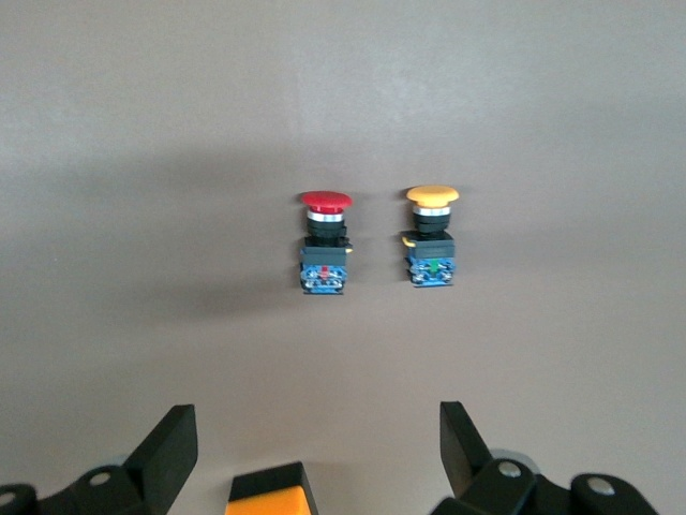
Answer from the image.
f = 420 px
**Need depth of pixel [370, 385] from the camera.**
around 0.389 m

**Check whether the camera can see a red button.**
yep

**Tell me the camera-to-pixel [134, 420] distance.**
around 0.378 m

